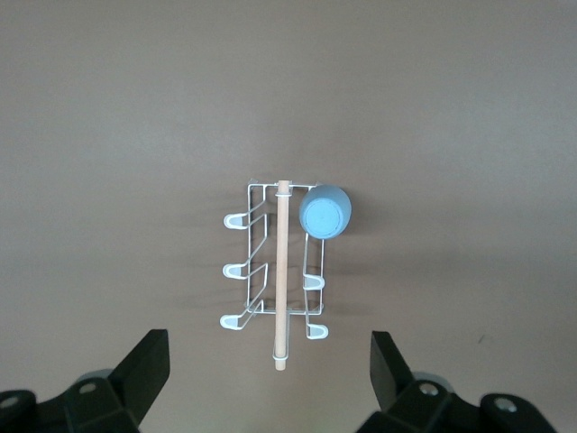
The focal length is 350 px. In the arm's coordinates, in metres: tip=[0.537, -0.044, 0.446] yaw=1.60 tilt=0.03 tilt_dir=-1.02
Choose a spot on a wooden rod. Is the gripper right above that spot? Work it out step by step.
Wooden rod: at (283, 184)
Where the gripper would land: (293, 229)
Gap right in the image ≈ -0.007 m
Gap up in the image ≈ 0.078 m
Image right, in the arm's axes = (cos(yaw), sin(yaw)) = (cos(1.60), sin(1.60)) = (-0.029, 1.000)
Image up, in the arm's axes = (-sin(yaw), cos(yaw)) = (-1.000, -0.029)
Move = gap right × image right + gap up × image up = -0.007 × (-0.029, 1.000) + 0.078 × (-1.000, -0.029) = (-0.078, -0.009) m
Goal = tip + move = (0.537, -0.044) + (-0.078, -0.009) = (0.459, -0.053) m
Length of the move = √((-0.078)² + (-0.009)²) = 0.079 m
Lined up (within 0.02 m)? 0.079 ≥ 0.02, so no
